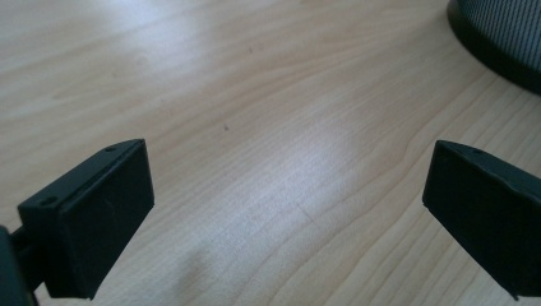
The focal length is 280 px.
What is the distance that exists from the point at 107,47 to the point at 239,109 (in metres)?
0.121

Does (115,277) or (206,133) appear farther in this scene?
(206,133)

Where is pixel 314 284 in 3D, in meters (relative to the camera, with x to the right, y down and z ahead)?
(0.021, 0.065, 0.135)

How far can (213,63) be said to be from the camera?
0.213m

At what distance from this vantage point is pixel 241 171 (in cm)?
16.6

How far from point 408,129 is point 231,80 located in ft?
0.427

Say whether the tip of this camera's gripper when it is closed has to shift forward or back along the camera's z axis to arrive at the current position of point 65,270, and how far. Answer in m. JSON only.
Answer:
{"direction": "back", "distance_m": 0.055}

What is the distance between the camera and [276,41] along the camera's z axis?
231 millimetres

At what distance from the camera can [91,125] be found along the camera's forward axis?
0.176 m

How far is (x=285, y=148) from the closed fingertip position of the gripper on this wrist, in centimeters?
6.4

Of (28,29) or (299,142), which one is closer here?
(299,142)

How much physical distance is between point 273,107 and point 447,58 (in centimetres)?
16.2

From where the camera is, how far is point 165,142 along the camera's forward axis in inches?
6.81

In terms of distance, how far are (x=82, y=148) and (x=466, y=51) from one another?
12.09 inches

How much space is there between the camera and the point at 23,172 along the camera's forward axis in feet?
0.514

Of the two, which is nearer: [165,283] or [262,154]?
[165,283]

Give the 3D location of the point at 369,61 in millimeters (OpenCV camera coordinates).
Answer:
(80, -75, 225)

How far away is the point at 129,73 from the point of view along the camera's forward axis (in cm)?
20.2

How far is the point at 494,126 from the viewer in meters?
0.197

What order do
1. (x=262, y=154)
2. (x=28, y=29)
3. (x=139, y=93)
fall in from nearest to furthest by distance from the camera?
(x=262, y=154), (x=139, y=93), (x=28, y=29)

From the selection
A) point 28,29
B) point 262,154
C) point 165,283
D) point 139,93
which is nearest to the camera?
point 165,283

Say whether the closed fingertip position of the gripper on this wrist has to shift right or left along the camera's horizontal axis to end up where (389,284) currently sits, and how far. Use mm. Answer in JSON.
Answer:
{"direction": "right", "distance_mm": 50}

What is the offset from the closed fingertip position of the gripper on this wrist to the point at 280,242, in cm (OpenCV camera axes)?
(-0.5, 4.5, 3.3)

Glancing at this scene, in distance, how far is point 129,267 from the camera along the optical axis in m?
0.134

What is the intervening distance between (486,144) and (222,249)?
18.7 centimetres

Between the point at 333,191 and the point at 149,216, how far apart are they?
10.3cm

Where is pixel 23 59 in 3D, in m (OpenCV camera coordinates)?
(-0.182, -0.069, 0.203)
